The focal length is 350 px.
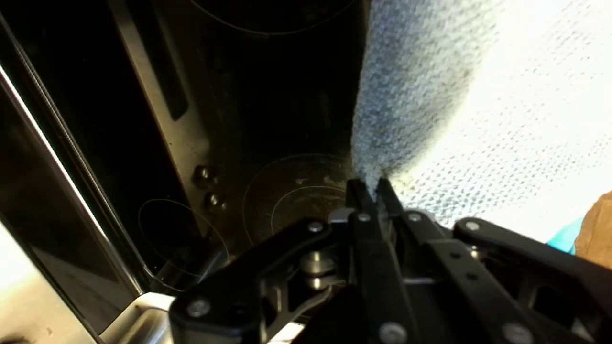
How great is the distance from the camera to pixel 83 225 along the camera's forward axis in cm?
51.4

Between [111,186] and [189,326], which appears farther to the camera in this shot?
[111,186]

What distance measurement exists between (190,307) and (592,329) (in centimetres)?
10.0

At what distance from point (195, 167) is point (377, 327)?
38.1 centimetres

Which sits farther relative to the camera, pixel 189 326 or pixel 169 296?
pixel 169 296

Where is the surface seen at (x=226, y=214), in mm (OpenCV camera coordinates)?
(-103, 53, 444)

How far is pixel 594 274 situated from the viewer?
9.6 centimetres

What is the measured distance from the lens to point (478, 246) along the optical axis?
115 mm

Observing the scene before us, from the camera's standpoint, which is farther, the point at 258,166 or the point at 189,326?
the point at 258,166

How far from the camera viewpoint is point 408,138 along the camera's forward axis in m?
0.153

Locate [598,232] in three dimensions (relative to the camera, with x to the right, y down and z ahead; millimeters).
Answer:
(1015, 209, 1228)

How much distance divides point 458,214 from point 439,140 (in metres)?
0.040

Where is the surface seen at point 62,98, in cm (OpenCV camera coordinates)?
(-30.4, -9.3, 43.5)

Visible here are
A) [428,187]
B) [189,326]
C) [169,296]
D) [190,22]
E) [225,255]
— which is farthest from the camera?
[169,296]

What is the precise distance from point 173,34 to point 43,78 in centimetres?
21.0

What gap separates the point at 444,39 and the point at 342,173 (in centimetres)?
21.8

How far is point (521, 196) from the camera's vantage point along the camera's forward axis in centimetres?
17.3

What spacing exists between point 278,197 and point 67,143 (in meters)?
0.302

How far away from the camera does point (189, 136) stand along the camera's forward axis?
1.300 feet

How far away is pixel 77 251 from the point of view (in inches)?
20.70

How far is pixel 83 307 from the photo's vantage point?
55.0 centimetres

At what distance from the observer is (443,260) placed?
9.6cm

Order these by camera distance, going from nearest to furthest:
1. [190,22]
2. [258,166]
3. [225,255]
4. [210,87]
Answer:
[190,22], [210,87], [258,166], [225,255]
